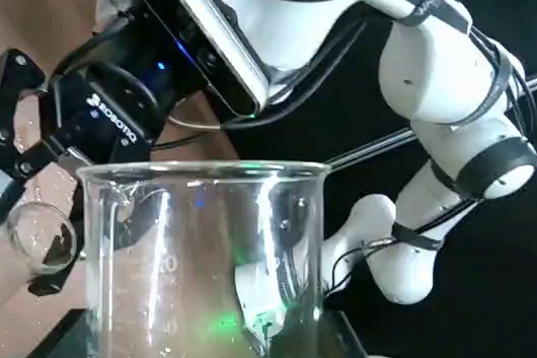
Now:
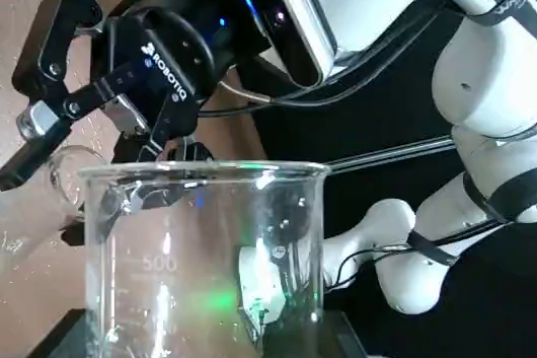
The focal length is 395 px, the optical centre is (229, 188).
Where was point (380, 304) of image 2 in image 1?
[377, 300]
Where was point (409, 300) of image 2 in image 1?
[405, 291]
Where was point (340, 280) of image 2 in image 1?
[335, 282]
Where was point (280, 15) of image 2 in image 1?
[211, 56]
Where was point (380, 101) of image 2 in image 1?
[346, 102]
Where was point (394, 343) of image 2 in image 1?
[402, 335]
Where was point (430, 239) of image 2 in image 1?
[412, 228]
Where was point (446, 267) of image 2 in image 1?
[433, 252]
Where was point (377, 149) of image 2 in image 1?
[353, 148]
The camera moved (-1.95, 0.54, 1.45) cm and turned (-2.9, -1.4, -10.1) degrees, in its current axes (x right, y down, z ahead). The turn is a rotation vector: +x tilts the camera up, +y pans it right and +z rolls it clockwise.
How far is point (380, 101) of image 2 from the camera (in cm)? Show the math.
In image 1: (346, 102)
Lens distortion: small
Without the rotation = (346, 102) rotated by (2.9, 1.4, 10.1) degrees = (373, 103)
Shift in x = 373 − 380 = -7 px, too small to triangulate
Depth by eye ≈ 134.2 cm
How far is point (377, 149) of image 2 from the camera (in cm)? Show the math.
In image 1: (353, 148)
Lens distortion: small
Without the rotation = (353, 148) rotated by (2.9, 1.4, 10.1) degrees = (371, 151)
Shift in x = 371 − 377 = -6 px, too small to triangulate
Depth by eye ≈ 144.0 cm
